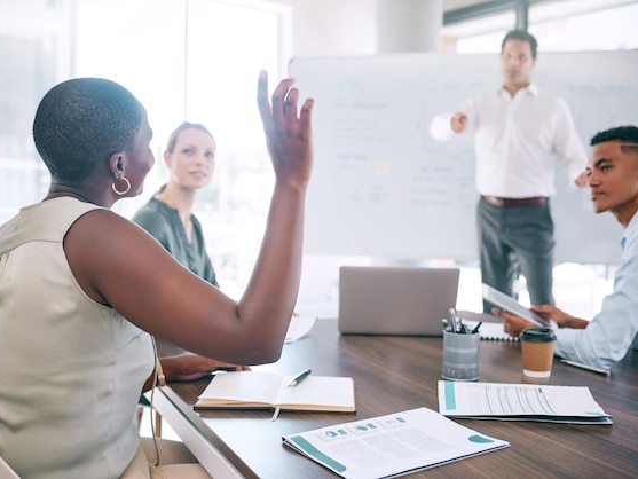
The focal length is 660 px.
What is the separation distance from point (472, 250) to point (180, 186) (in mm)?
1894

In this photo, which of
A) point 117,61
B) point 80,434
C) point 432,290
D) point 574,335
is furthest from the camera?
point 117,61

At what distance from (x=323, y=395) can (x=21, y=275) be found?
2.12 ft

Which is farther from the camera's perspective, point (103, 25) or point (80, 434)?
point (103, 25)

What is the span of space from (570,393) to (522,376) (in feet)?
0.61

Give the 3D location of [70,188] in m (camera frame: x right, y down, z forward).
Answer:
(-0.42, -0.09, 1.11)

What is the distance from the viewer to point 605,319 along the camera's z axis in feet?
5.58

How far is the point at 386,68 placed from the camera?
4037 mm

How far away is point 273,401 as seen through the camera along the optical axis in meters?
1.32

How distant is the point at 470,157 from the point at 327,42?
1746 mm

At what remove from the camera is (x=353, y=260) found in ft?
17.5

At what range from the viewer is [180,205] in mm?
2873

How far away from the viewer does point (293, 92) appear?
961 millimetres

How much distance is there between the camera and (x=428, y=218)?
400 cm

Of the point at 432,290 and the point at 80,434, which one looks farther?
the point at 432,290

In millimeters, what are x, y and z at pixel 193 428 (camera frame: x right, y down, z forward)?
(-251, 375, 1309)

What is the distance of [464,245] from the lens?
3.97 metres

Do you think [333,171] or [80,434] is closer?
[80,434]

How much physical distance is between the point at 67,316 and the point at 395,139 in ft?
10.6

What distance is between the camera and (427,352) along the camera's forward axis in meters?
1.82

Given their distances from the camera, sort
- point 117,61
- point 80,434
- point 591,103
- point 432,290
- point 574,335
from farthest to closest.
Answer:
1. point 117,61
2. point 591,103
3. point 432,290
4. point 574,335
5. point 80,434

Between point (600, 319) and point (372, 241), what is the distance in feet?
7.98

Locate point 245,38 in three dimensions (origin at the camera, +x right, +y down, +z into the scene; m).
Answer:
(-0.55, -1.51, 4.93)
